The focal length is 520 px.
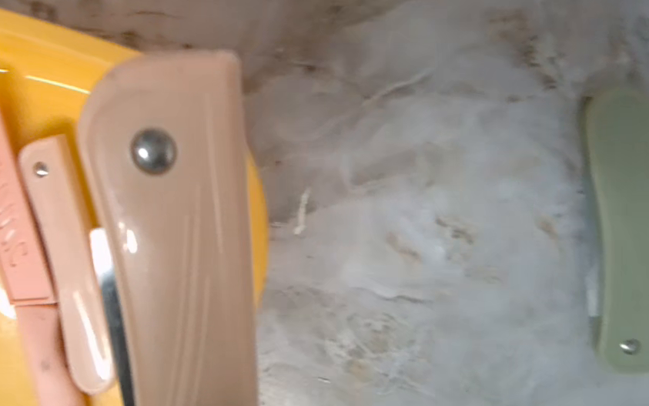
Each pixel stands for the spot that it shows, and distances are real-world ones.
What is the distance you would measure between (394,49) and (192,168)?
14.8 cm

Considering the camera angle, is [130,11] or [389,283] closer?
[130,11]

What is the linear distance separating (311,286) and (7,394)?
0.141m

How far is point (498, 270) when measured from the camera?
22.0cm

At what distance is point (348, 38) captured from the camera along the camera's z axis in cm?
19.9

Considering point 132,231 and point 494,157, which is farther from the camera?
point 494,157

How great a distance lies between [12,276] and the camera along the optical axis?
184 millimetres

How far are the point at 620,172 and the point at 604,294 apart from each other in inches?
1.64

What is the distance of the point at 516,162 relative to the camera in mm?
213

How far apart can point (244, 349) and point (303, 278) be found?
136 mm

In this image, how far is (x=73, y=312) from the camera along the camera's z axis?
0.615 feet

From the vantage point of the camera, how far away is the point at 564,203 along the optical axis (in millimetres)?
218

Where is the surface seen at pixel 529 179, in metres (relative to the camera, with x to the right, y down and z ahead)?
(0.072, -0.008, 0.215)

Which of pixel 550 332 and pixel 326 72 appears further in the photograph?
pixel 550 332

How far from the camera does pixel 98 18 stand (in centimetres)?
18.8

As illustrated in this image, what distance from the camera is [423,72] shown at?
0.669 feet

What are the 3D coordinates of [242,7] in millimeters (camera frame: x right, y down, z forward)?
(-32, -68, 193)

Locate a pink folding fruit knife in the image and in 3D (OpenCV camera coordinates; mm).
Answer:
[176, 269], at (-21, 9, 71)
